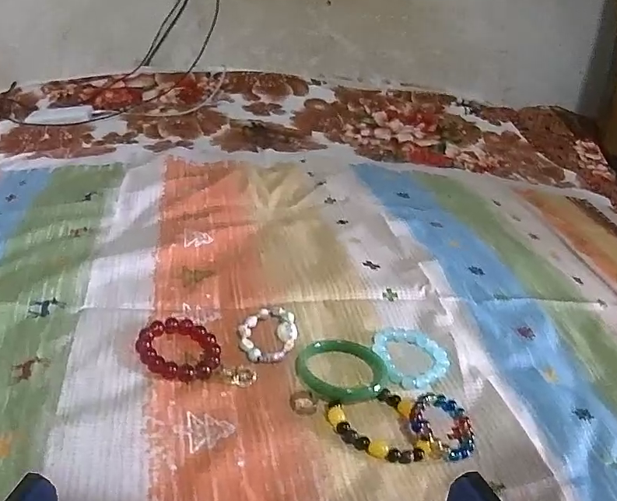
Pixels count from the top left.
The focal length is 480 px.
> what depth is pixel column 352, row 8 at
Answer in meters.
About 1.081 m.
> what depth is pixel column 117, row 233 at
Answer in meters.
About 0.534 m.
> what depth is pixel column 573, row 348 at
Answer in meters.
About 0.462 m.
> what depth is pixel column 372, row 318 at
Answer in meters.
About 0.445 m.
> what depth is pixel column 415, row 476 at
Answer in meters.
About 0.293 m.
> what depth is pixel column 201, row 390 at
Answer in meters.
About 0.338 m.
